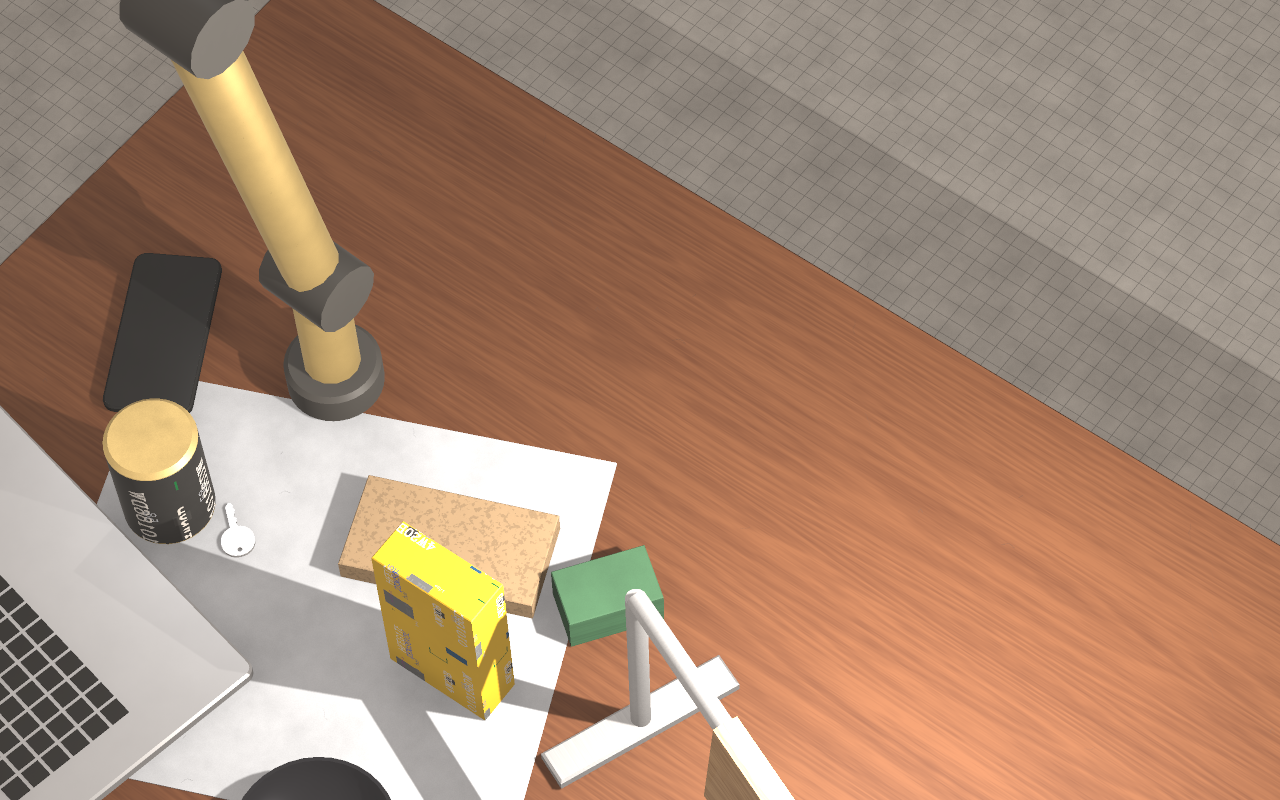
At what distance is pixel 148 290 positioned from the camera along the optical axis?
2617 millimetres

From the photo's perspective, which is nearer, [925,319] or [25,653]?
[25,653]

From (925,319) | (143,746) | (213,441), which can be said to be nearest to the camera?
(143,746)

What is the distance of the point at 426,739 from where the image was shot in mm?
2407

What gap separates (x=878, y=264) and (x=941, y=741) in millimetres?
1176

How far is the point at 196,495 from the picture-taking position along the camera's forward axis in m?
2.460

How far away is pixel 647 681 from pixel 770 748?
0.126 m

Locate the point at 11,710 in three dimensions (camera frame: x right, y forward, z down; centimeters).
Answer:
(-48.4, 241.2, 23.9)

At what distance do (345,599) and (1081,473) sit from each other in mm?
598

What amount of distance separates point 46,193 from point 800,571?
140.6 cm

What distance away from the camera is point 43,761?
2.390 meters

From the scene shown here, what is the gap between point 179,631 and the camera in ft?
8.025

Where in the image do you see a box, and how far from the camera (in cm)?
(444, 620), 230.5 cm

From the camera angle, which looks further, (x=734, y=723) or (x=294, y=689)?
(x=294, y=689)

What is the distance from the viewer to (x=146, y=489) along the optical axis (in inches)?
95.30

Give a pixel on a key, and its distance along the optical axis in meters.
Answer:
[236, 537], 2.499 meters

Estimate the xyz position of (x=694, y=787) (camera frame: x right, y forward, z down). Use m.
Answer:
(0.041, 2.383, 0.295)

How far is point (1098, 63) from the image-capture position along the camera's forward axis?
3640mm

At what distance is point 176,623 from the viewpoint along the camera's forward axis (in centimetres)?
245.0
